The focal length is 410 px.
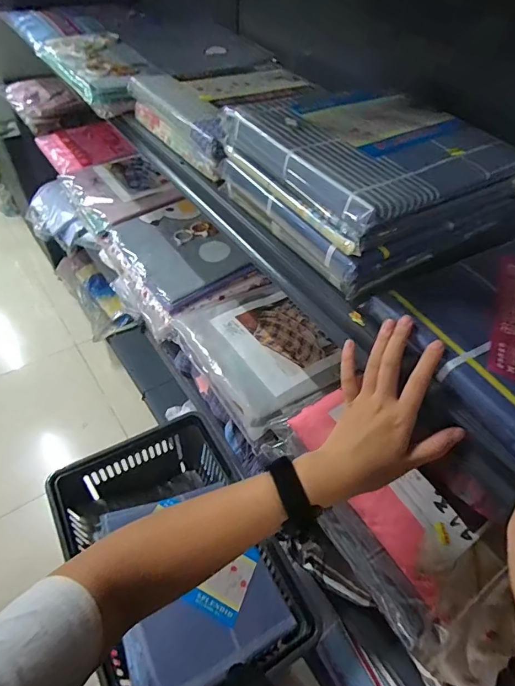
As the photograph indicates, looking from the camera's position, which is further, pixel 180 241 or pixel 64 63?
pixel 180 241

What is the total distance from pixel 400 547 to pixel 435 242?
0.345 meters

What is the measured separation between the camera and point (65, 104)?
1.374 metres

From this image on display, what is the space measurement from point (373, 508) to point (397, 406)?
0.556 feet

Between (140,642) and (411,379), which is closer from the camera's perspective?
(411,379)

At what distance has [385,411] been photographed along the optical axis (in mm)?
361

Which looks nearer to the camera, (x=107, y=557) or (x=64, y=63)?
(x=107, y=557)

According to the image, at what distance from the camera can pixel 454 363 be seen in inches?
13.98

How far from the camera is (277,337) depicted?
2.397ft

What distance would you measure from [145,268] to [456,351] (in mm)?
709

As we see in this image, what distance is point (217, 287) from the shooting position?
2.894ft

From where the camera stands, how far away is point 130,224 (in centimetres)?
99.4

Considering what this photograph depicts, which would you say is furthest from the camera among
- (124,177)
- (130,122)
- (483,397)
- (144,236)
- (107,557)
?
(124,177)

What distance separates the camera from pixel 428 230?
0.441 m

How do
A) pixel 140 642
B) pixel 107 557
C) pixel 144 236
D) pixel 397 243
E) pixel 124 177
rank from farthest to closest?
pixel 124 177 → pixel 144 236 → pixel 140 642 → pixel 397 243 → pixel 107 557

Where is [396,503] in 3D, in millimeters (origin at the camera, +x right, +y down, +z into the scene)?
(158, 183, 454)

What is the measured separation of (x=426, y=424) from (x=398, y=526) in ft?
0.482

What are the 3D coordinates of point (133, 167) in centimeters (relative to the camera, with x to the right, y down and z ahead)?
(-37.1, -52.2, 123.4)

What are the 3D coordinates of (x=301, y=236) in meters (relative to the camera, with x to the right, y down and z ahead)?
(0.050, -0.118, 0.453)

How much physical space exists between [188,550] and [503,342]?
0.335 metres

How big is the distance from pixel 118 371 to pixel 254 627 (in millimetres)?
1482

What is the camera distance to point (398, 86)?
81.2 cm

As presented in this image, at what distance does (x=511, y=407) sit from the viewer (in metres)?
0.327
